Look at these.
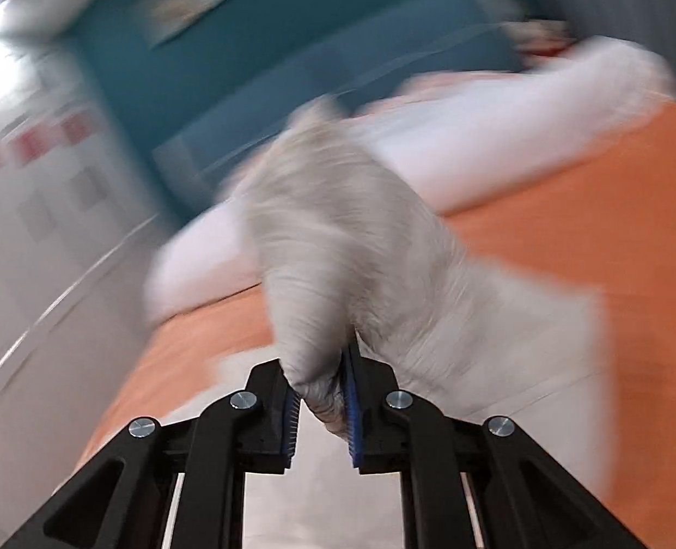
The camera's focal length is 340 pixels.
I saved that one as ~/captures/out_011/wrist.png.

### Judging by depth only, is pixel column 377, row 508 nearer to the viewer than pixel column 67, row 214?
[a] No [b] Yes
[b]

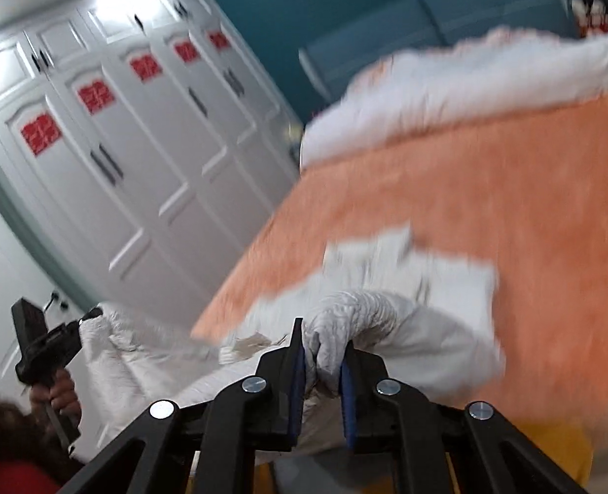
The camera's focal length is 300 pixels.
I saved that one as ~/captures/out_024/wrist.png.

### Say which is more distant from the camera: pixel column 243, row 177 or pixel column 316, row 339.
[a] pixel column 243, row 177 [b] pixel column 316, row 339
[a]

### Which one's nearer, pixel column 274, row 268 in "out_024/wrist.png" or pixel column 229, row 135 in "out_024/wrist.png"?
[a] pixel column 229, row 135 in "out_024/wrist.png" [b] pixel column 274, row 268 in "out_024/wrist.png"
[b]

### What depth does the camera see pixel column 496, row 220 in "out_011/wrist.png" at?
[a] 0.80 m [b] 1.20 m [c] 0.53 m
[c]

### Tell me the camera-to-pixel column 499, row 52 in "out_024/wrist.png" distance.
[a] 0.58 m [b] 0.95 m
[b]

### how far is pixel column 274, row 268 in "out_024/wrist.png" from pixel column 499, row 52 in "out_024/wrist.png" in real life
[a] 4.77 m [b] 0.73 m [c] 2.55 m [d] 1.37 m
[d]

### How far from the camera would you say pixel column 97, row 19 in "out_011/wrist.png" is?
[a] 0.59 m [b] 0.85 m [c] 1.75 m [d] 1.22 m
[d]

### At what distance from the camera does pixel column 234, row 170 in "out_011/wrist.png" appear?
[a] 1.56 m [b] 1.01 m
[a]

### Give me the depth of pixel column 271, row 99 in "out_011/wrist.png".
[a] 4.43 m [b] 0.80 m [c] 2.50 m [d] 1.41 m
[d]

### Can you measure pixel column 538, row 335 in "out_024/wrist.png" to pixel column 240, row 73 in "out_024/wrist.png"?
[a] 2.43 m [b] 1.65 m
[a]

